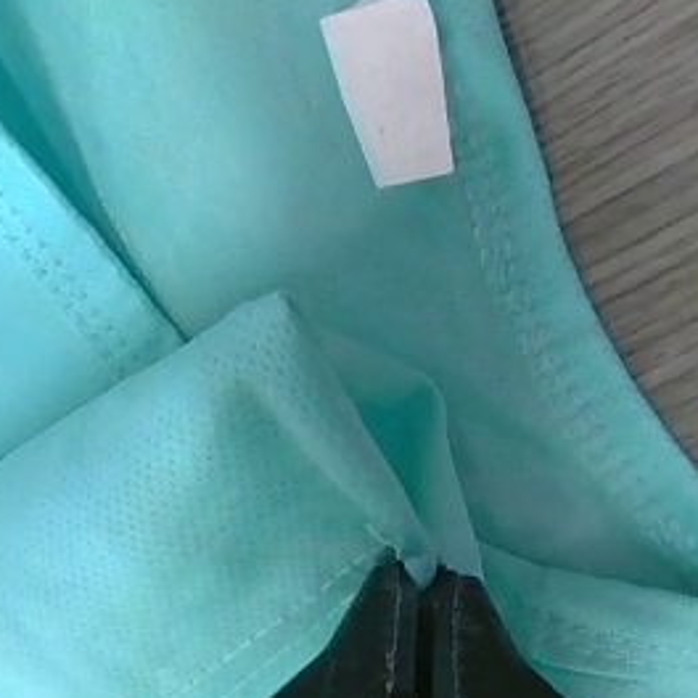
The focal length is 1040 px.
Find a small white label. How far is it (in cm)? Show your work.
Location: (384, 46)
Edges: (343, 102), (442, 73)
Size in the image = sqrt((442 - 343)**2 + (102 - 73)**2) = 103 px
Real size ~ 1.5 cm
Distance = focal length * real size / size in the image = 1040 * 1.5 / 103 = 15.1 cm
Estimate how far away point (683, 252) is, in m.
0.152
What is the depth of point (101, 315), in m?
0.174
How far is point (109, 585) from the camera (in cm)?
16.5
